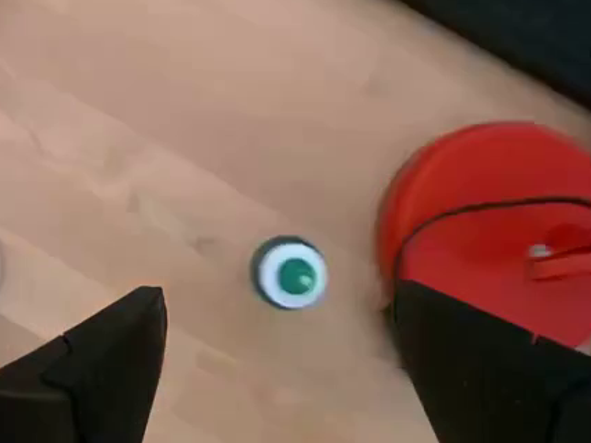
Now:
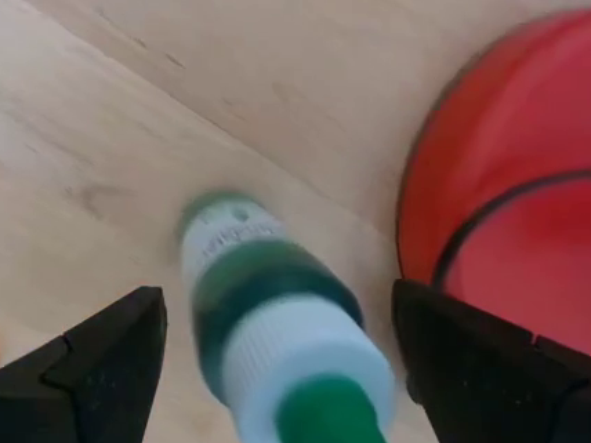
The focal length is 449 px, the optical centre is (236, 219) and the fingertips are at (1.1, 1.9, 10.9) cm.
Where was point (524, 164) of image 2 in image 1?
[437, 206]
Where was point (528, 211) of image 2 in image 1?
[444, 232]
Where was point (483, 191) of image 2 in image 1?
[414, 222]
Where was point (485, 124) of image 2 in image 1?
[410, 187]
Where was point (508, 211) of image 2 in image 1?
[430, 232]
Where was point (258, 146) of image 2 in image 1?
[291, 217]
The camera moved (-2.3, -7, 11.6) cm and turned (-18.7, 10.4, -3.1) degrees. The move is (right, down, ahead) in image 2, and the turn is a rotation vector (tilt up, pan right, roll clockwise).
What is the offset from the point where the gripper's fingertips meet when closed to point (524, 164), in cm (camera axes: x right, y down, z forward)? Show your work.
Same point in image 1: (437, 206)
Lens distortion: small
Corrected for the turn = (437, 206) rotated by (18.7, -10.4, 3.1) degrees = (358, 67)
Disparity in x = 358 - 524 = -166 px
Pixels from centre = 358 - 236 = 122 px
Depth = (focal length * move right - pixels from centre * move ahead) / disparity = (449 * (-2.3) - 122 * 11.6) / (-166) = (-1032.7 - 1415.2) / (-166) = -2447.9 / (-166) = 14.7 cm
Right of the camera = (x - centre x) * depth / focal length = (524 - 236) * 14.7 / 449 = 9.4 cm
Down from the camera = (y - centre y) * depth / focal length = (164 - 219) * 14.7 / 449 = -1.8 cm
From the fingertips = (right, down, depth) - fingertips = (9.4, -1.8, 14.7) - (1.1, 1.9, 10.9) = (8.3, -3.7, 3.8) cm
If I closed now, would that point be between the fingertips? no
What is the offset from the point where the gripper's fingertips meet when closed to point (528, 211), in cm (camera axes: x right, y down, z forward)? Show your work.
Same point in image 1: (444, 232)
Lens distortion: small
Corrected for the turn = (444, 232) rotated by (18.7, -10.4, 3.1) degrees = (360, 94)
Disparity in x = 360 - 528 = -168 px
Pixels from centre = 360 - 236 = 124 px
Depth = (focal length * move right - pixels from centre * move ahead) / disparity = (449 * (-2.3) - 124 * 11.6) / (-168) = (-1032.7 - 1438.4) / (-168) = -2471.1 / (-168) = 14.7 cm
Right of the camera = (x - centre x) * depth / focal length = (528 - 236) * 14.7 / 449 = 9.6 cm
Down from the camera = (y - centre y) * depth / focal length = (211 - 219) * 14.7 / 449 = -0.3 cm
From the fingertips = (right, down, depth) - fingertips = (9.6, -0.3, 14.7) - (1.1, 1.9, 10.9) = (8.5, -2.2, 3.8) cm
If I closed now, would that point be between the fingertips? no
